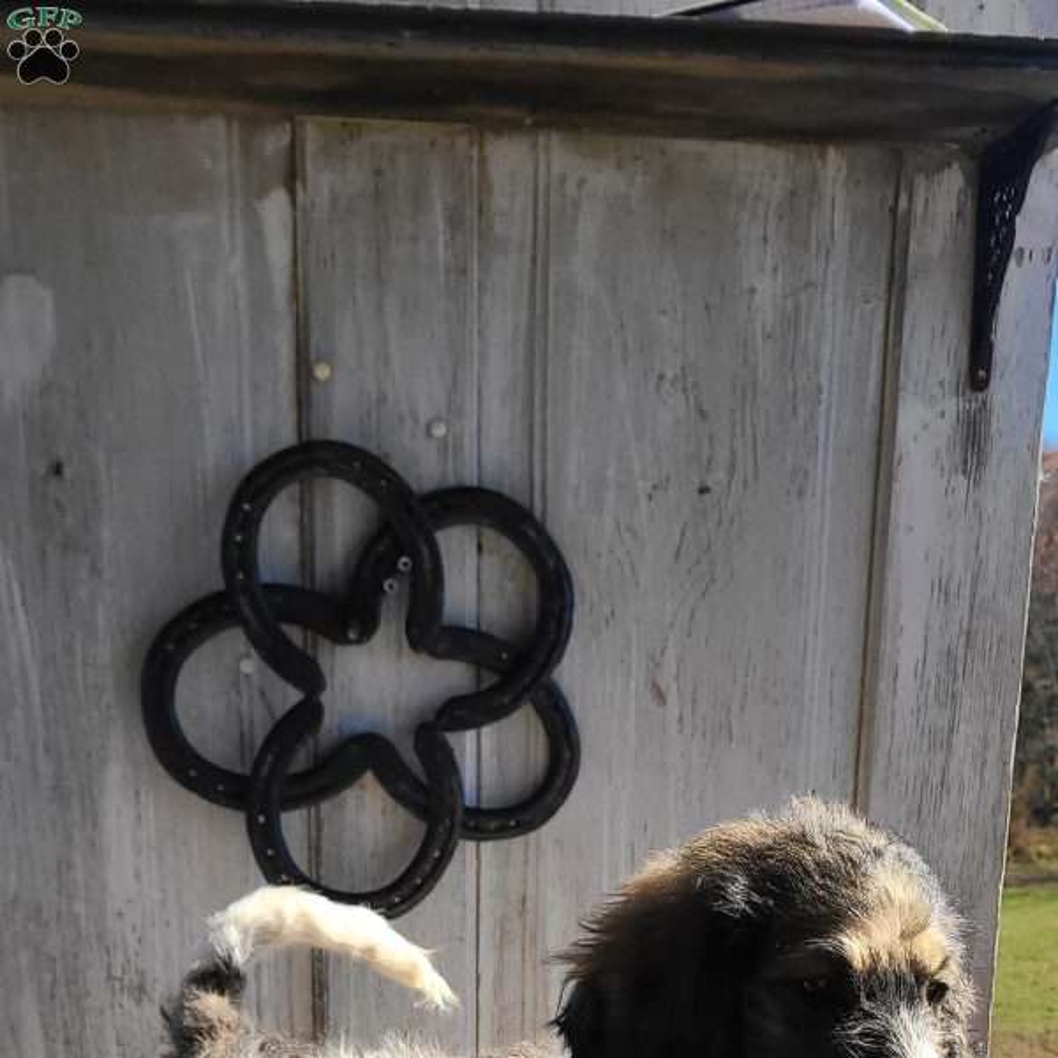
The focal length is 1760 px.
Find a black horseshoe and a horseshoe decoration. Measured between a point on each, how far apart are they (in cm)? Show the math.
Black horseshoe: at (249, 565), depth ≈ 120.9 cm
Horseshoe decoration: at (357, 628), depth ≈ 123.3 cm
Offset across the image ≈ 8.5 cm
Depth offset = 123.3 − 120.9 = 2.4 cm
Straight-line distance = √(offset across the image² + depth offset²) = √(8.5² + 2.4²) = 8.8 cm
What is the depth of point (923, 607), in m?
1.303
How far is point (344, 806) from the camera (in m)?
1.287
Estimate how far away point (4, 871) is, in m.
1.272
